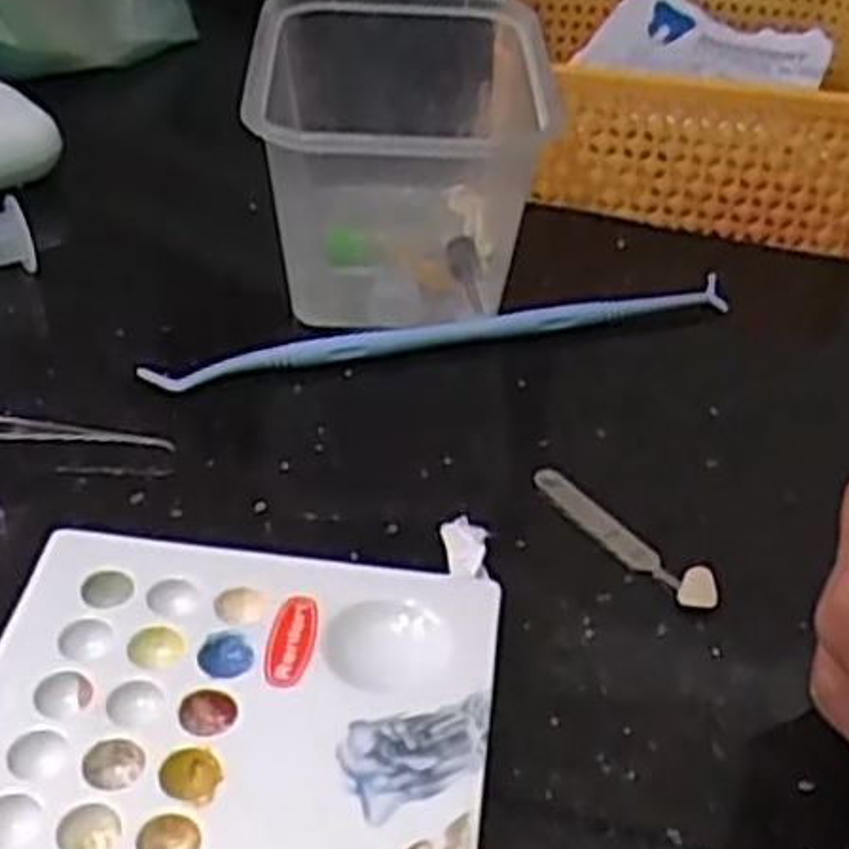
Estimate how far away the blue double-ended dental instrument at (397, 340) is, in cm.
32.3
